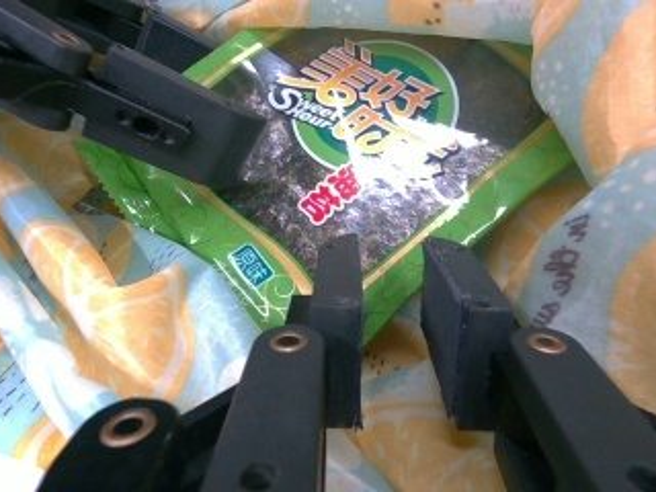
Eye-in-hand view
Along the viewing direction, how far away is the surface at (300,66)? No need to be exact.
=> 151 mm
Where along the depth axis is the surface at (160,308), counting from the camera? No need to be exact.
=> 118 mm
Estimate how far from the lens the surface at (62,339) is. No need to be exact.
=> 122 mm
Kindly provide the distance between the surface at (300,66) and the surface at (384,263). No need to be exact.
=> 77 mm
